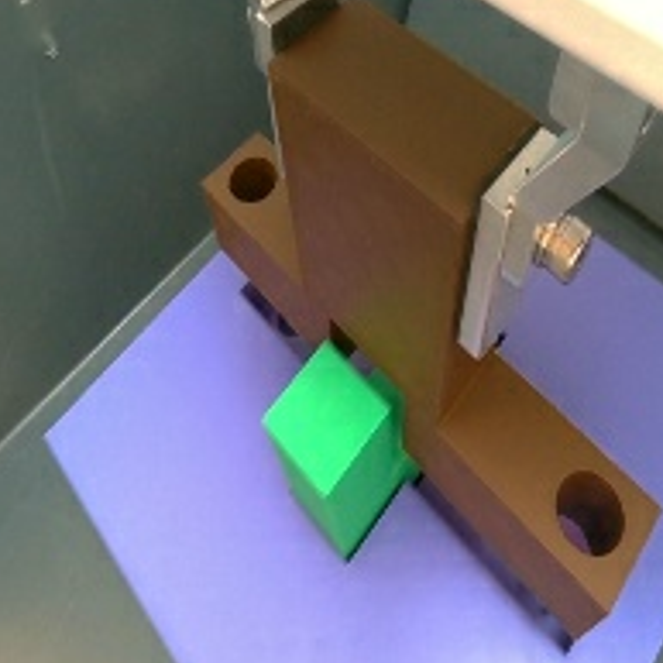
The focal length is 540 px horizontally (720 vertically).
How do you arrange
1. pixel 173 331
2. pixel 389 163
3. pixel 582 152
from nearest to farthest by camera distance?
pixel 582 152, pixel 389 163, pixel 173 331

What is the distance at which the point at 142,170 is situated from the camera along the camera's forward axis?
1.038 ft

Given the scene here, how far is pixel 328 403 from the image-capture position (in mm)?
175

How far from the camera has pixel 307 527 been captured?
214 mm

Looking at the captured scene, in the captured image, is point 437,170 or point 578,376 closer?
point 437,170

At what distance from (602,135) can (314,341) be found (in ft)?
0.453

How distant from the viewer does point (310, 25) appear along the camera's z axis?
0.139m

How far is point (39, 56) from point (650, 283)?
303 mm

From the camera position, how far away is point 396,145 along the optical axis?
4.62 inches

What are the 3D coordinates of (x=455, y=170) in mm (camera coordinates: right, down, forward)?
(26, -26, 113)

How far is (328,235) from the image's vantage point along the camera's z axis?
15.4 centimetres

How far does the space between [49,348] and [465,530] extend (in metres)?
0.241

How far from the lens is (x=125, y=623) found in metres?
0.261

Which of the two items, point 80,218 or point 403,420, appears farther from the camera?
point 80,218

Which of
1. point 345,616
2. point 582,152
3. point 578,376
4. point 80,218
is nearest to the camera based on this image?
point 582,152

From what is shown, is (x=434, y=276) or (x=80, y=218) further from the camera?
(x=80, y=218)

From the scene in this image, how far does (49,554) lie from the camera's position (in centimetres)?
28.0

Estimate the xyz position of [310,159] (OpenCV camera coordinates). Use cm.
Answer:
(-0.5, -3.3, 14.0)

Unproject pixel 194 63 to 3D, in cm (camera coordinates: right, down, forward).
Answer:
(-7.9, -11.7, 31.7)

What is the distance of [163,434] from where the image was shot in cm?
23.9

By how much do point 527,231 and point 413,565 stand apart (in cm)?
12.8

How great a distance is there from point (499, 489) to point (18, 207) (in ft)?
0.845

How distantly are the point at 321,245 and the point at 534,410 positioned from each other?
7.9cm
